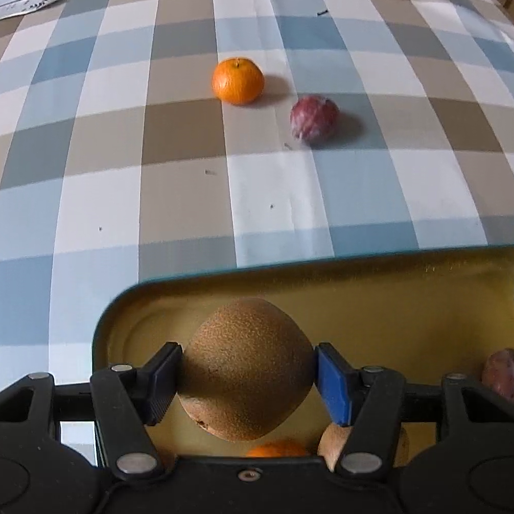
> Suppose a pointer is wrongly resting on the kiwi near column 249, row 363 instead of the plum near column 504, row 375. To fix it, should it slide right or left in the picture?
Right
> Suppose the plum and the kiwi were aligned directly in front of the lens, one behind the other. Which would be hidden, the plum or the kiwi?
The plum
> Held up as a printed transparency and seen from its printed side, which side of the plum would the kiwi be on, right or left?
Left
